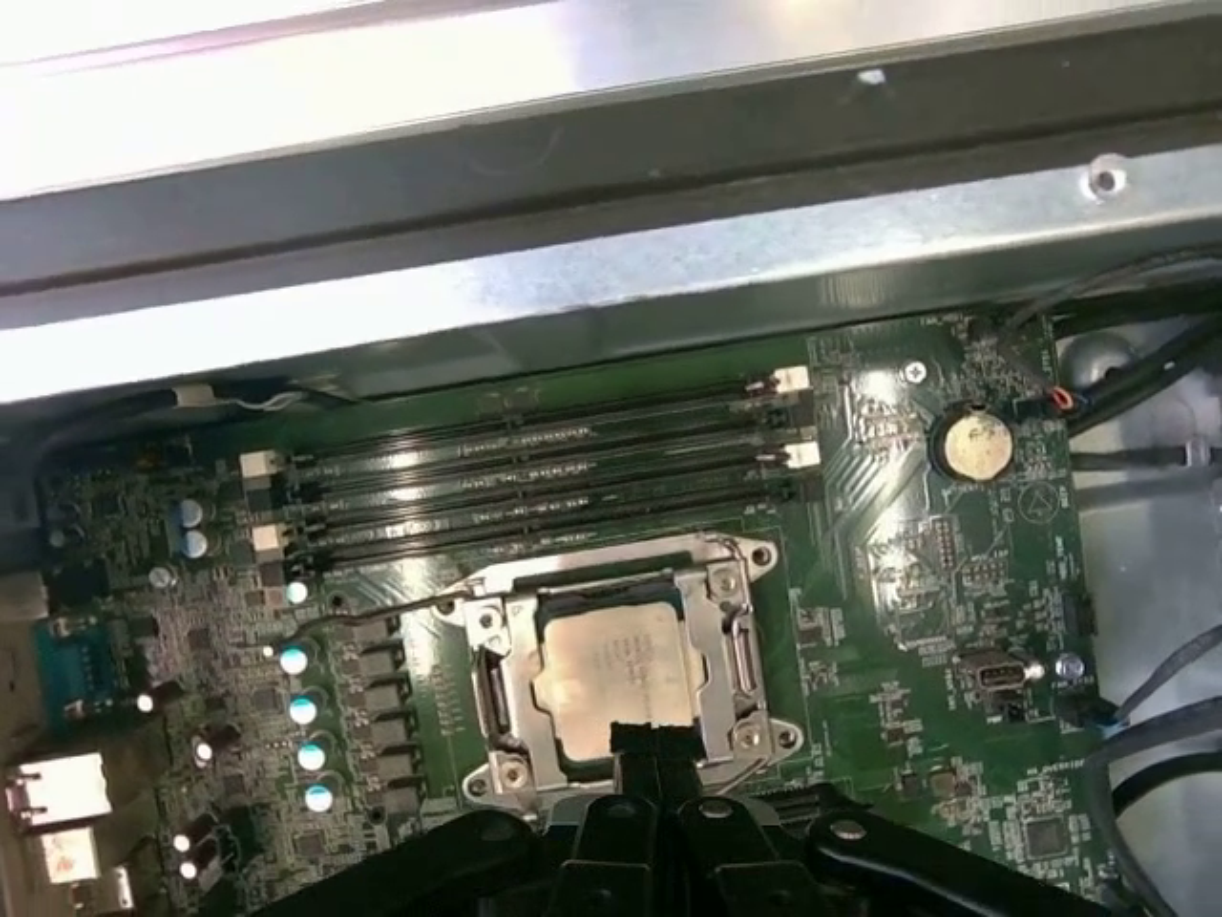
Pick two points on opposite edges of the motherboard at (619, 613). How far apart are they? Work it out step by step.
Real size ~ 31.0 cm
Endpoints: (40, 627), (1086, 603)
Size in pixels = sqrt((1086 - 40)**2 + (627 - 603)**2) = 1046 px
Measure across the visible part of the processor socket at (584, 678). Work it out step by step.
Real size ~ 8.4 cm
Endpoints: (476, 694), (758, 655)
Size in pixels = sqrt((758 - 476)**2 + (694 - 655)**2) = 285 px
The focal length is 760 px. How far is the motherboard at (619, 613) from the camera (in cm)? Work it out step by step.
Depth = focal length * real size / size in pixels = 760 * 31.0 / 1046 = 22.5 cm
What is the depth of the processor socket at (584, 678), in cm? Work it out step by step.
Depth = focal length * real size / size in pixels = 760 * 8.4 / 285 = 22.4 cm
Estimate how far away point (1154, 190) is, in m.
0.074
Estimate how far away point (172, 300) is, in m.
0.072
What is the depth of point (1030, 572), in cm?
22.9
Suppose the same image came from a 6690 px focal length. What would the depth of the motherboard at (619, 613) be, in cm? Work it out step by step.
Depth = focal length * real size / size in pixels = 6690 * 31.0 / 1046 = 198.3 cm
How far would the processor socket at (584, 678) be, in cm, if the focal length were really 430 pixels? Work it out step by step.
Depth = focal length * real size / size in pixels = 430 * 8.4 / 285 = 12.7 cm
